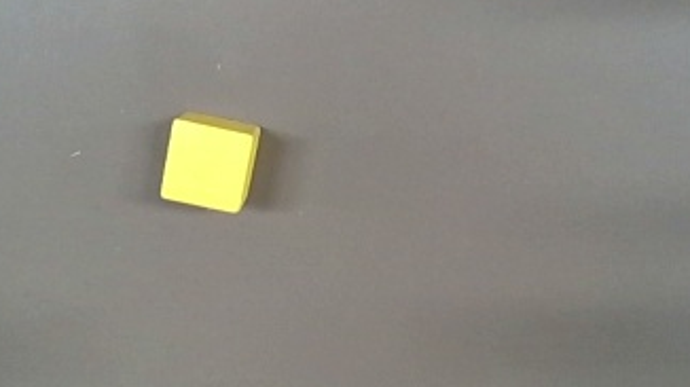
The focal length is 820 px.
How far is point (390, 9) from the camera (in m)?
0.515
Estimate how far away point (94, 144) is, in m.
0.538
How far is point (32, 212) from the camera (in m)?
0.548
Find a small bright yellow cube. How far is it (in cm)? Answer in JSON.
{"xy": [210, 157], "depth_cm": 49.0}
